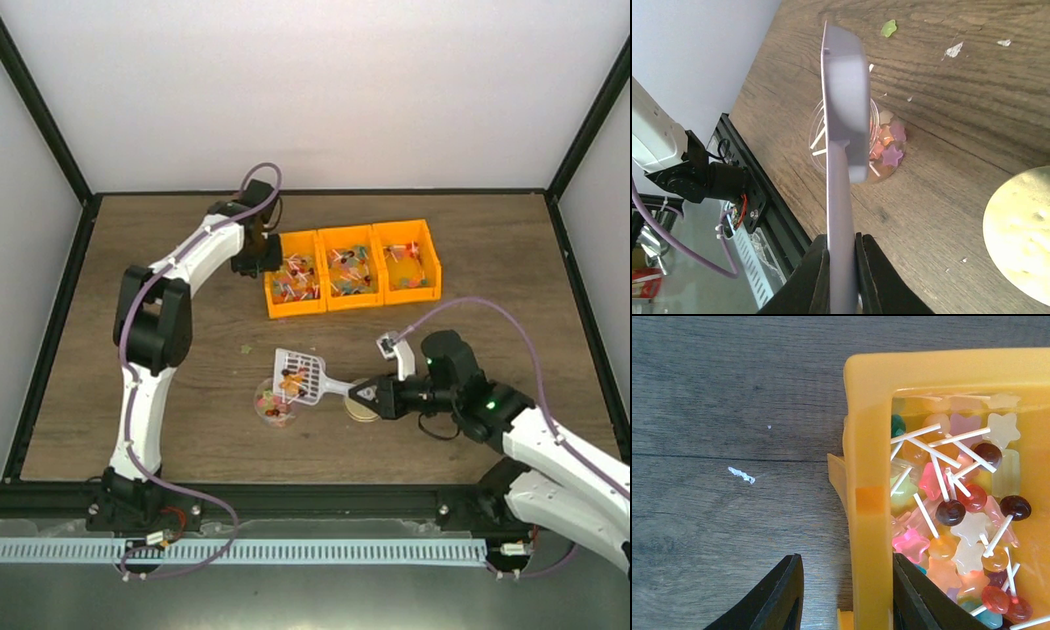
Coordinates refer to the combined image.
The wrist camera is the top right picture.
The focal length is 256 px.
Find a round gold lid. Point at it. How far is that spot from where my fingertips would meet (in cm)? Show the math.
Where the fingertips would meet: at (844, 249), depth ~ 9.5 cm
Round gold lid: at (1017, 229), depth ~ 16.3 cm
Ahead = object depth - fingertip depth = 16.3 - 9.5 = 6.8 cm
Right of the fingertips ~ 11.4 cm
Down from the fingertips ~ 1.2 cm
Distance = sqrt(ahead**2 + right**2 + down**2) = sqrt(6.8**2 + 11.4**2 + 1.2**2) = 13.3 cm
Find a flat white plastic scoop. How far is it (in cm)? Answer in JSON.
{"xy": [844, 98], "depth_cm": 12.4}
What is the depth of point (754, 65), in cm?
60.2
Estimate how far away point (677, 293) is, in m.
0.580
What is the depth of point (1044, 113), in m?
0.177
